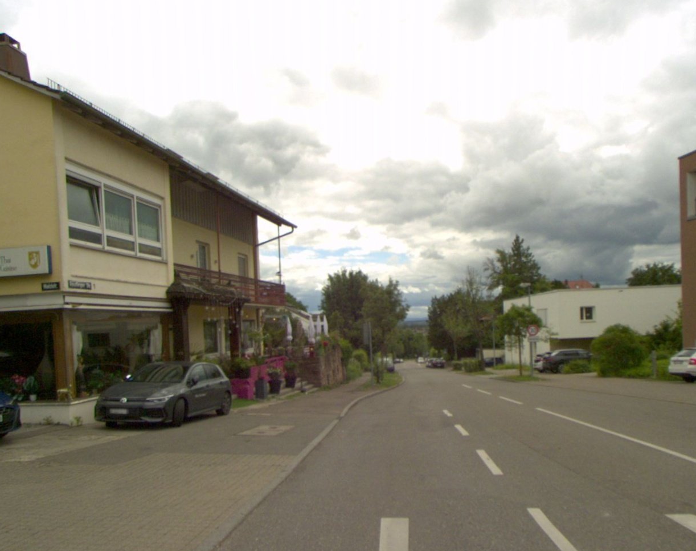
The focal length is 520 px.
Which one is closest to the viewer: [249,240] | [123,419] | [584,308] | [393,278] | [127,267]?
[123,419]

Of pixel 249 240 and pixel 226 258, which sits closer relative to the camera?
pixel 226 258

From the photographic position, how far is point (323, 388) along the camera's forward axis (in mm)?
24915

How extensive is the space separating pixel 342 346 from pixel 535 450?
29.8m

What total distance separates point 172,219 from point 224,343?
574 cm

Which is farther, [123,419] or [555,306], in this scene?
[555,306]

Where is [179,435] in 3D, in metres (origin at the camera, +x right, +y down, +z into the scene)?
(-3.50, 3.36, 10.60)

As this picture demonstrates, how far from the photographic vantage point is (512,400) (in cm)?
1694

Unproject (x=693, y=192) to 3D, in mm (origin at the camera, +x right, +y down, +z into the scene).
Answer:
(17849, -4142, 26914)

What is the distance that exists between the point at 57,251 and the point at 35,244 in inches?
22.8

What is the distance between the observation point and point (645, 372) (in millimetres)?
26426

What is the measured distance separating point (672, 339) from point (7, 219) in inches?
1766

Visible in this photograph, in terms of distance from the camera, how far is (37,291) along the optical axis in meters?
11.5

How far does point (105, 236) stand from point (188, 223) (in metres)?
6.71

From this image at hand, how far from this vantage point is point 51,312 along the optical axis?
11353 millimetres

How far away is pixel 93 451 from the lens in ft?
29.6

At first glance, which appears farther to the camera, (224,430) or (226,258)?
(226,258)

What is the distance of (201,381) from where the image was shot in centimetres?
1309

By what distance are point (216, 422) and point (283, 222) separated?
12665 mm

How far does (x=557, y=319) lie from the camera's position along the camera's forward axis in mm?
49783

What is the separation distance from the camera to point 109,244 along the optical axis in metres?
13.5

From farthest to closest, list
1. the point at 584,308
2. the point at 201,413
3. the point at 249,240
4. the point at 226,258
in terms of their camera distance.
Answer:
the point at 584,308, the point at 249,240, the point at 226,258, the point at 201,413

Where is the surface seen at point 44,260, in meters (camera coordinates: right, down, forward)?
(-6.41, -0.24, 11.32)
